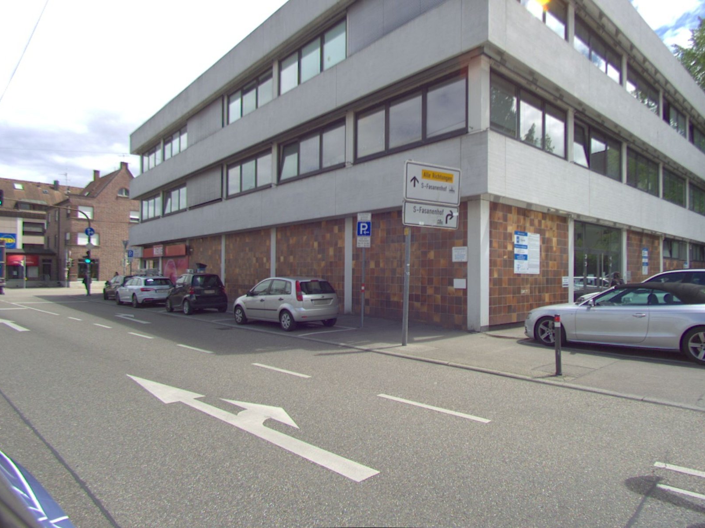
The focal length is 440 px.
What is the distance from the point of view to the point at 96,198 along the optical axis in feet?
170

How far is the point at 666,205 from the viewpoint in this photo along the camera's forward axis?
65.4ft

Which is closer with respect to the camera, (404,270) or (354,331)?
(354,331)

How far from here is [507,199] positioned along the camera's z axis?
39.5 feet

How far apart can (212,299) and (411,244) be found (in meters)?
8.45

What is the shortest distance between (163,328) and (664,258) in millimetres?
23076

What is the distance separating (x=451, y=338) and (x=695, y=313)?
4.90 meters

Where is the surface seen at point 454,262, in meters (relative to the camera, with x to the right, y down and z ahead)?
(2.80, -0.03, 11.83)

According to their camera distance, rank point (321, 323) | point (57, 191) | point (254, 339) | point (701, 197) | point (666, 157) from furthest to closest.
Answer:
point (57, 191) > point (701, 197) > point (666, 157) > point (321, 323) > point (254, 339)

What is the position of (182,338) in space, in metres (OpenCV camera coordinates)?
(-4.21, 1.81, 11.14)

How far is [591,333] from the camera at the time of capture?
8.54 metres

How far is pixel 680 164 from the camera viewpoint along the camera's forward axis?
21768 mm

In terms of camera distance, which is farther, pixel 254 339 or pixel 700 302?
pixel 254 339

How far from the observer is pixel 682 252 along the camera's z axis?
23.8 m

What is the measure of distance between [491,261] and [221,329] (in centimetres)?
801

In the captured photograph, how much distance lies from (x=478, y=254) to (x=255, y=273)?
39.8 feet

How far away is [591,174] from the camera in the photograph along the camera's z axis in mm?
14346

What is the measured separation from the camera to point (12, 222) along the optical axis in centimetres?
6462

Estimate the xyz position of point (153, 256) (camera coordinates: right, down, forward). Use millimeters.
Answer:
(-13860, -504, 31320)

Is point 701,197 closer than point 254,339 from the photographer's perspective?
No

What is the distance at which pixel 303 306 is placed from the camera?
11667mm

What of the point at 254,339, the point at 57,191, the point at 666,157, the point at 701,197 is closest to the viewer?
the point at 254,339

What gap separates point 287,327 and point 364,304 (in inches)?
141
